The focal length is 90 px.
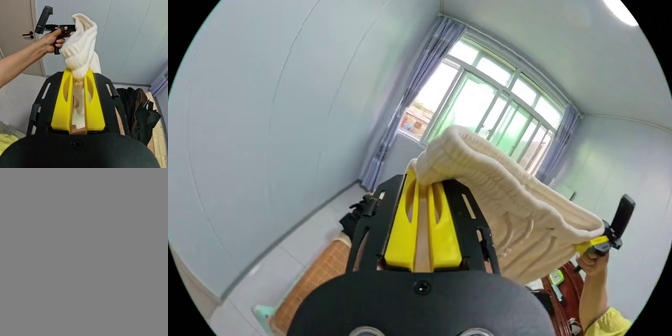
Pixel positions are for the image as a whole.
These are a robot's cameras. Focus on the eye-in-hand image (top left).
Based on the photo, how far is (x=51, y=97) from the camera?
80 millimetres

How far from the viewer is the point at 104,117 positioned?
0.229 ft

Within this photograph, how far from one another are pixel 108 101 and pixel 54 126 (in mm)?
48

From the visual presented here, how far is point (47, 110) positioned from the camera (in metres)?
0.071

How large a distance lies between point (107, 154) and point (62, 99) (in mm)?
54

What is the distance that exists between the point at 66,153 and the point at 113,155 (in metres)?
0.026

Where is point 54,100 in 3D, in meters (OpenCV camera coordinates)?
(-0.025, 0.015, 0.078)

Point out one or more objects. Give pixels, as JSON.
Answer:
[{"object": "door", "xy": [11, 13]}, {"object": "pants", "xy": [80, 50]}]

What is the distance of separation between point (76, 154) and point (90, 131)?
0.072ft

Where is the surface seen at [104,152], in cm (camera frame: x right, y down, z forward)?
(1.2, 3.8, 4.5)

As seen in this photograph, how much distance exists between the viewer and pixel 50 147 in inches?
1.78

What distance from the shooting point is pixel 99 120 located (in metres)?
0.068

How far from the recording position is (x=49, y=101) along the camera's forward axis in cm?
7.7

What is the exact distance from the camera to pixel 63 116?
0.069 meters

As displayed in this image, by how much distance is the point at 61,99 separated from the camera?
0.262 feet
